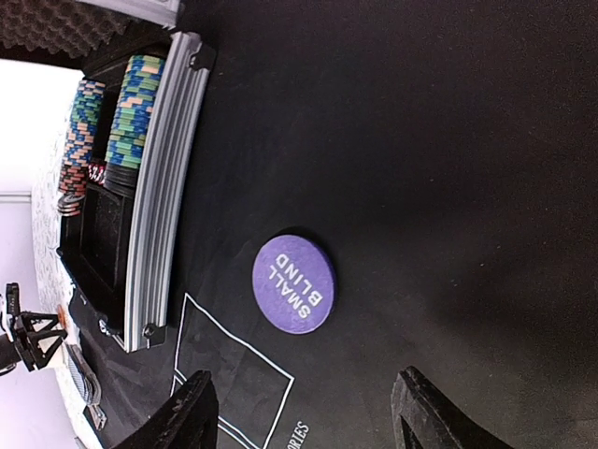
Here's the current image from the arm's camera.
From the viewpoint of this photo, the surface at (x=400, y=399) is nine centimetres away.
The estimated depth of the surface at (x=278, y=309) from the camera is fifteen centimetres.
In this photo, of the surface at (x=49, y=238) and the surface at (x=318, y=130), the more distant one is the surface at (x=49, y=238).
